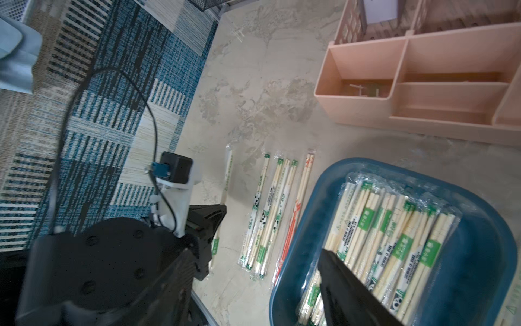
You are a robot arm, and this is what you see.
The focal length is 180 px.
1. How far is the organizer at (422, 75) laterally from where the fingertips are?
Best guess: 19.8 centimeters right.
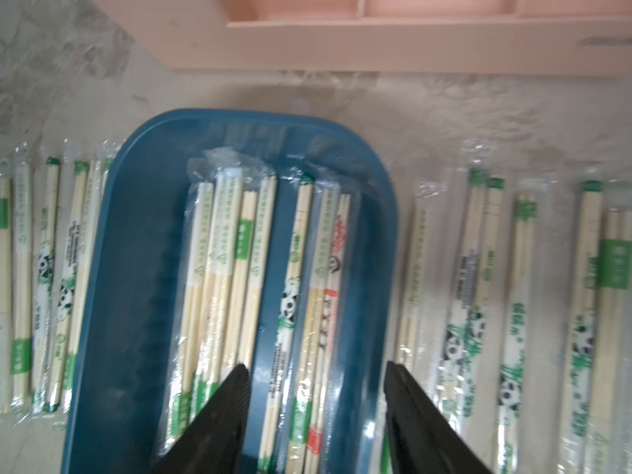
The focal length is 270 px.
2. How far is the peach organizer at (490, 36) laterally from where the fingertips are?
Best guess: 9.4 centimeters right.
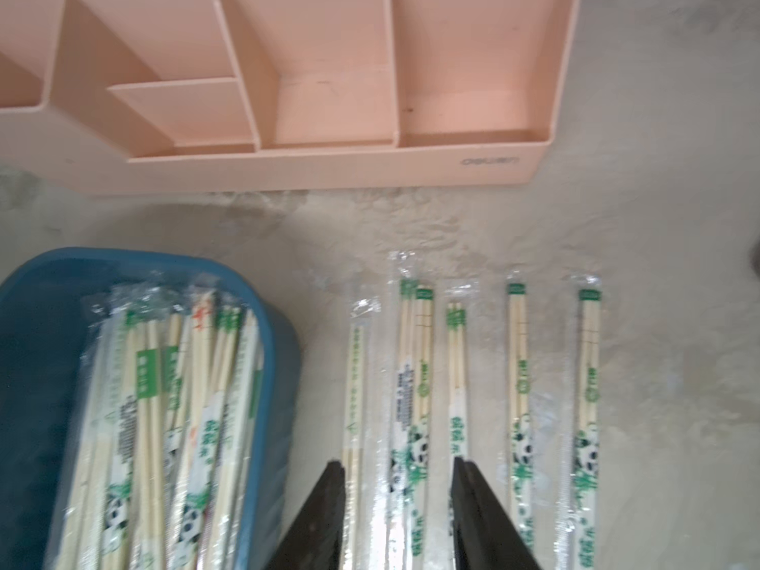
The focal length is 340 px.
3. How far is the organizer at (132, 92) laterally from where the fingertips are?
Best guess: 15.1 centimeters left.
